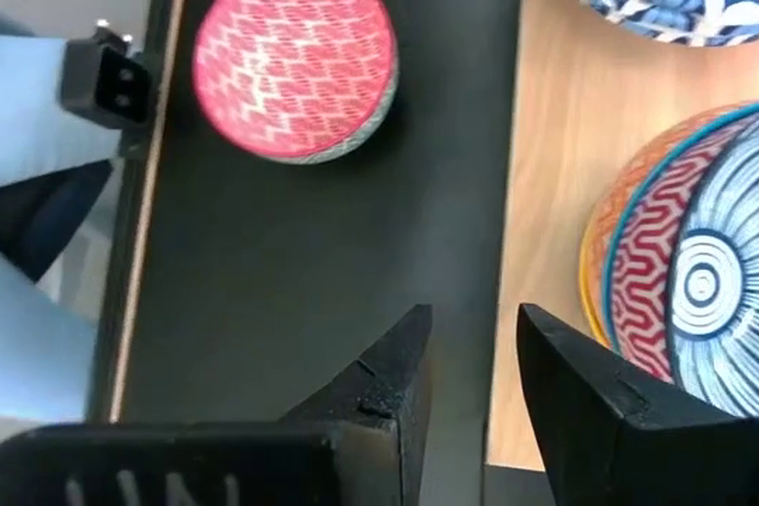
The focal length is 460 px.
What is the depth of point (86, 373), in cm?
31.6
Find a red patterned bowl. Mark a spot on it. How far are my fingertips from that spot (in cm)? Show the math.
Where the fingertips would meet: pixel (486, 330), depth ≈ 10.9 cm
Red patterned bowl: pixel (295, 56), depth ≈ 30.9 cm
Ahead = object depth − fingertip depth = 30.9 − 10.9 = 20.0 cm
Right of the fingertips ≈ -11.0 cm
Down from the fingertips ≈ -15.1 cm
Total distance = √(ahead² + right² + down²) = √(20.0² + (-11.0)² + (-15.1)²) = 27.4 cm
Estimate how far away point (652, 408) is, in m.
0.061
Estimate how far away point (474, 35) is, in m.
0.307
